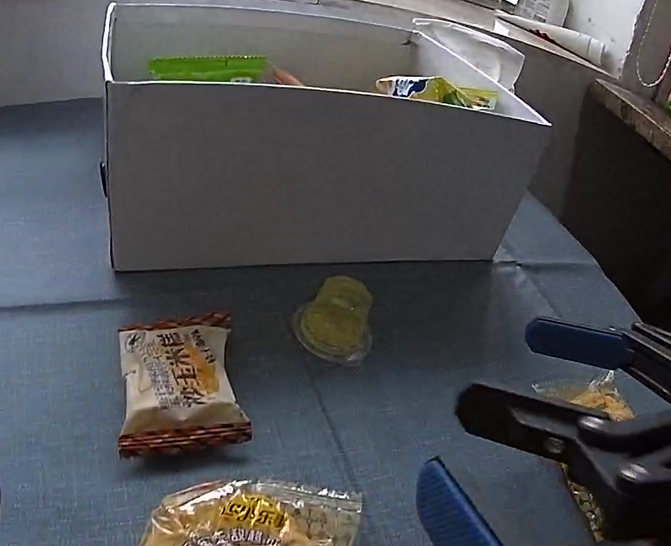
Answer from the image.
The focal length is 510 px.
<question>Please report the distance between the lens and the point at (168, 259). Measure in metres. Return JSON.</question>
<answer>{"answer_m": 0.292}</answer>
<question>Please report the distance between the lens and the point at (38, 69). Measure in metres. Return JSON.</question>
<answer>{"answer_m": 0.418}</answer>
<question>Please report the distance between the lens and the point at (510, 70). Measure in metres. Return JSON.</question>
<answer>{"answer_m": 0.511}</answer>
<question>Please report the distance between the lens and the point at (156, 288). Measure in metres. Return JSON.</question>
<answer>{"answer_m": 0.282}</answer>
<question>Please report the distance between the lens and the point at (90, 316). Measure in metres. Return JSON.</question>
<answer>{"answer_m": 0.253}</answer>
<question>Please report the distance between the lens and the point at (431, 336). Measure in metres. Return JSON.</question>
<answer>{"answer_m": 0.313}</answer>
